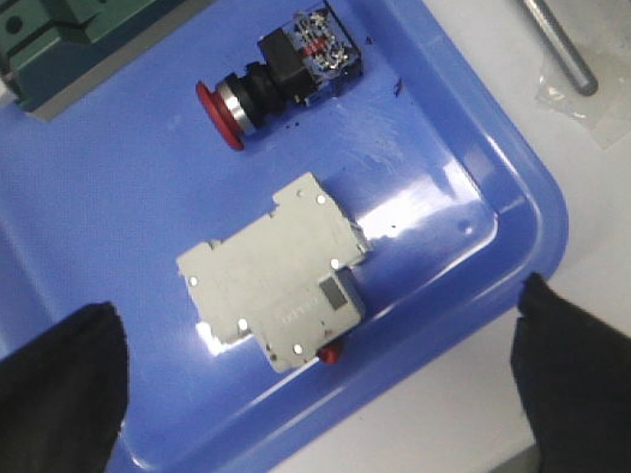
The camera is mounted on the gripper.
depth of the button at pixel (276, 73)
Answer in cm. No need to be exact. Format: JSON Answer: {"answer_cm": 27}
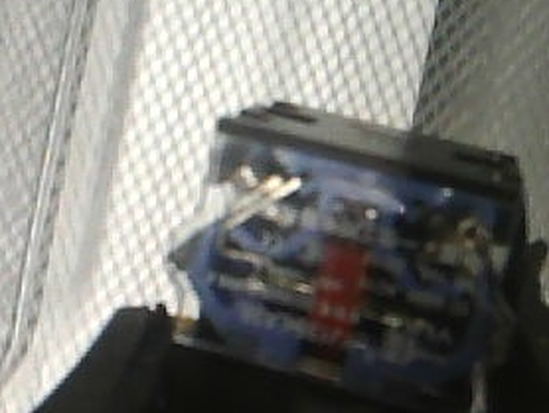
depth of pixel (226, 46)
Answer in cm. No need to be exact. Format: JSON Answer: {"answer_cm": 29}
